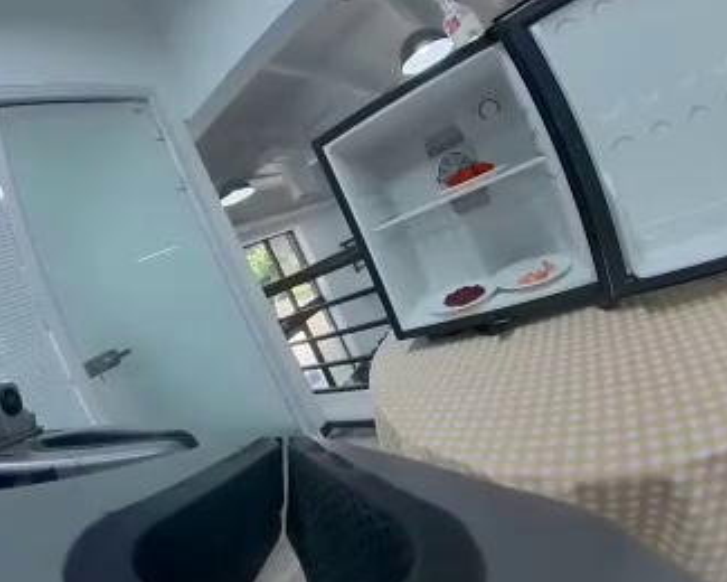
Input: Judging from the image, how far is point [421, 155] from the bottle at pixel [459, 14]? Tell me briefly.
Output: The distance of point [421, 155] from the bottle at pixel [459, 14] is about 0.323 m.
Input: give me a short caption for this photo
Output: open mini fridge on a checkered tablecloth
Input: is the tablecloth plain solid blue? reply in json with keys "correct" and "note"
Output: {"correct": false, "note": "the tablecloth isn't solid blue, it has a light beige and white checkered pattern"}
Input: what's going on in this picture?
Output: a tilted view past a dark gripper shows a small fridge standing open on a table with a checkered cloth, with food inside it and a frosted glass door off to the left.
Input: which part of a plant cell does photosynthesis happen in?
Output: the chloroplasts
